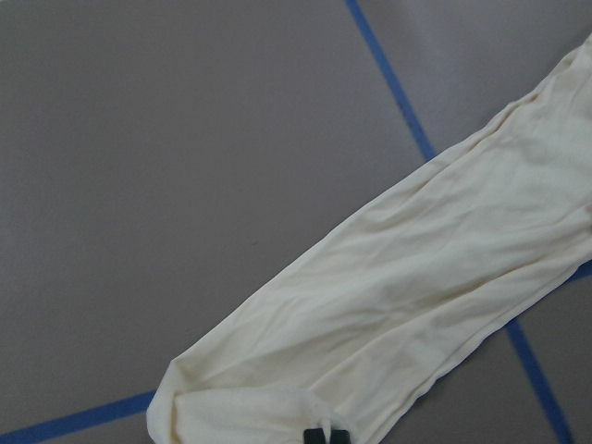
Point [212, 16] has a depth from the camera of 40.5 centimetres.
The range from the camera to point [282, 122] is 34.7 centimetres.
Point [255, 418] sits 23.7 centimetres from the camera.
Relative to the camera, point [227, 34] sits at a depth of 39.4 centimetres.
The estimated depth of point [301, 333] from the camera is 26.6 centimetres.
Point [262, 283] appears at a camera distance of 28.5 centimetres.
